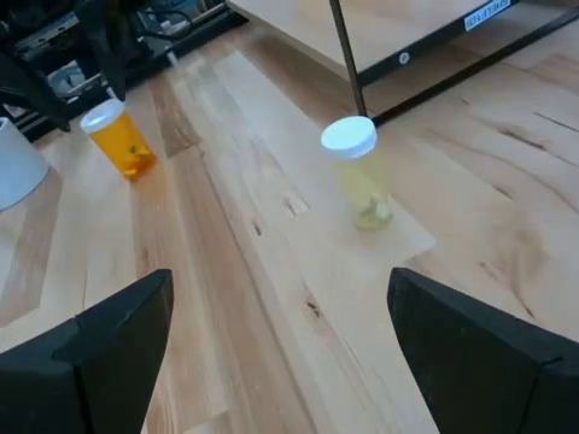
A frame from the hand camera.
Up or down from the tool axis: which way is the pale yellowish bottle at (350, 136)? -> up
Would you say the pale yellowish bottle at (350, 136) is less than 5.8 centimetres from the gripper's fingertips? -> no
